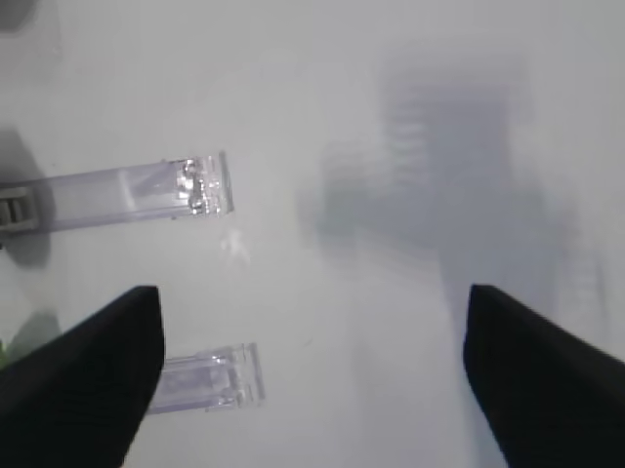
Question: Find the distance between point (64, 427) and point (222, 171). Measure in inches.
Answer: 8.9 in

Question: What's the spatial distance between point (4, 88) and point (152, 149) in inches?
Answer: 3.8 in

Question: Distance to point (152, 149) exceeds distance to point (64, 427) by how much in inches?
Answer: 8.5 in

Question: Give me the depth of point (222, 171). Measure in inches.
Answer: 11.6 in

